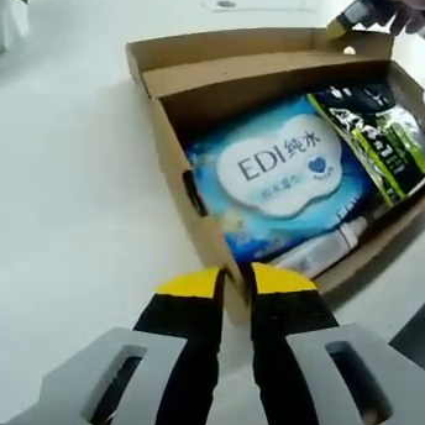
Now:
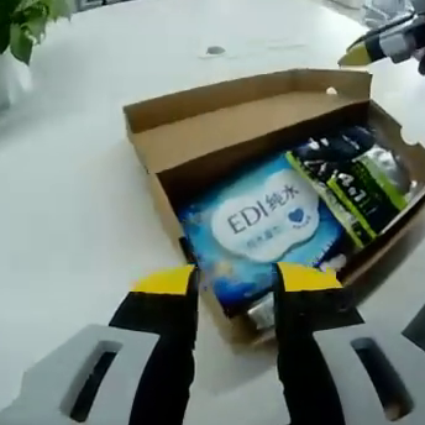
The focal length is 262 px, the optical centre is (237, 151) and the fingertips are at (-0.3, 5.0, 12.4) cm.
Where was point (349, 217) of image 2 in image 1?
[378, 171]
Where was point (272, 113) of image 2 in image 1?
[289, 59]
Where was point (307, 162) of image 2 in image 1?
[329, 108]
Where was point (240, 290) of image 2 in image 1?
[249, 251]
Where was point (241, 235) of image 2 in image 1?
[254, 183]
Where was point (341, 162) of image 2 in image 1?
[365, 114]
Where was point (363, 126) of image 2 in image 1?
[384, 84]
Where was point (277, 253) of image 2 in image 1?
[295, 207]
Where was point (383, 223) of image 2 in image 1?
[410, 184]
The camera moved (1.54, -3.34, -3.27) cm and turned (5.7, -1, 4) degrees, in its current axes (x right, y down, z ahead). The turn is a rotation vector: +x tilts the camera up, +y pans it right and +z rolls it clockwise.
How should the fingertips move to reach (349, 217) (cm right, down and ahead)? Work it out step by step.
In image 1: (378, 171)
Lens distortion: too large to triangulate
Depth by eye ≈ 22.1 cm
Right of the camera ≈ 10.4 cm
Down from the camera ≈ 6.1 cm
From the fingertips = (right, down, depth) - fingertips = (10.4, 6.1, 22.1) - (-0.3, 5.0, 12.4) = (10.7, 1.1, 9.7) cm
Between the fingers? no
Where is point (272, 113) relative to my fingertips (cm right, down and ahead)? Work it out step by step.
In image 1: (289, 59)
Lens distortion: too large to triangulate
Depth by eye ≈ 32.6 cm
Right of the camera = (x - centre x) × depth / focal length = (272 - 237) × 32.6 / 262 = 4.4 cm
Down from the camera = (y - centre y) × depth / focal length = (113 - 151) × 32.6 / 262 = -4.7 cm
From the fingertips = (right, down, depth) - fingertips = (4.4, -4.7, 32.6) - (-0.3, 5.0, 12.4) = (4.7, -9.7, 20.2) cm
Between the fingers? no
